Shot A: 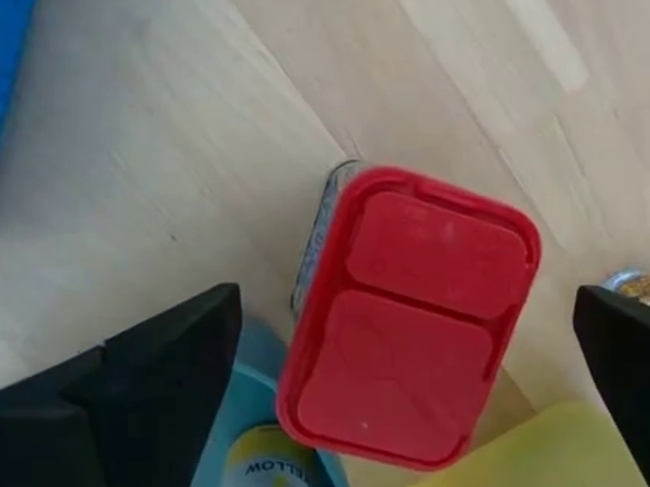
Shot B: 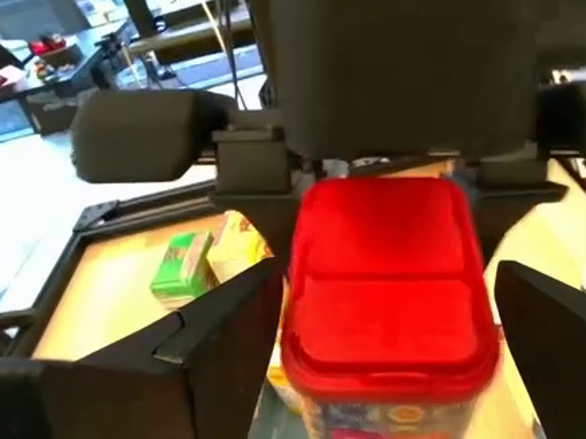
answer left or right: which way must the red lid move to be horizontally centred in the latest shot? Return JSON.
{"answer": "left"}

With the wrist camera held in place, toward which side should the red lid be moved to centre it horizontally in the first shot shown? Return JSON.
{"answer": "left"}

